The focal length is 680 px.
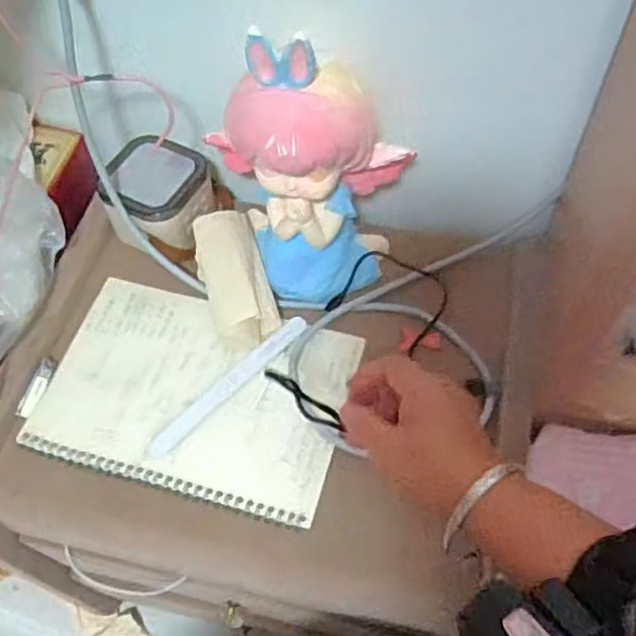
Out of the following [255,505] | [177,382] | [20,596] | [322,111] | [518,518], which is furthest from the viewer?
[20,596]

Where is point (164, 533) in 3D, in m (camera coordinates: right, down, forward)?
(-0.124, 0.174, 0.549)

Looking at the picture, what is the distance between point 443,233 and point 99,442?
36.8 centimetres

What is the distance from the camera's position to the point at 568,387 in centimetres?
53.6

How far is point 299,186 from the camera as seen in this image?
1.719 ft

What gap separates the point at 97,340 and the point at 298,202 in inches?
8.64

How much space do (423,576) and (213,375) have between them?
232mm

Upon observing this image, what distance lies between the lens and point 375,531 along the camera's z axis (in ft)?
1.673

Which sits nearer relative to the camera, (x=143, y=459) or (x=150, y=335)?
(x=143, y=459)

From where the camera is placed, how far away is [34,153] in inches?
25.94

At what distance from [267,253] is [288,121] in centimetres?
16.8

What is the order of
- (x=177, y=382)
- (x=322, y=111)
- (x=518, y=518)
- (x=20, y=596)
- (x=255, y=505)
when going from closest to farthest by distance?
(x=518, y=518)
(x=322, y=111)
(x=255, y=505)
(x=177, y=382)
(x=20, y=596)

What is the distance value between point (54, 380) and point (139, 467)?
0.117 meters

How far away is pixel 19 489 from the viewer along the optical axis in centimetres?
53.9

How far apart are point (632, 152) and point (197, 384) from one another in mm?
380

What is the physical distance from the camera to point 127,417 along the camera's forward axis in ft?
1.835

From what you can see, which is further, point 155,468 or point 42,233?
point 42,233

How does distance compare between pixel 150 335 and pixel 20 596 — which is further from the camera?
pixel 20 596

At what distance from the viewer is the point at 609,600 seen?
310 millimetres

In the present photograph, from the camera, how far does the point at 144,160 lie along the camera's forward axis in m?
0.637

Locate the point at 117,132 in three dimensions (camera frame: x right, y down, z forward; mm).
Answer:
(-194, -179, 656)

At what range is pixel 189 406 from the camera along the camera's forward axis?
22.11 inches

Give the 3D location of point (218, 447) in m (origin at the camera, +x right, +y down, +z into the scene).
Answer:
(-0.080, 0.103, 0.542)
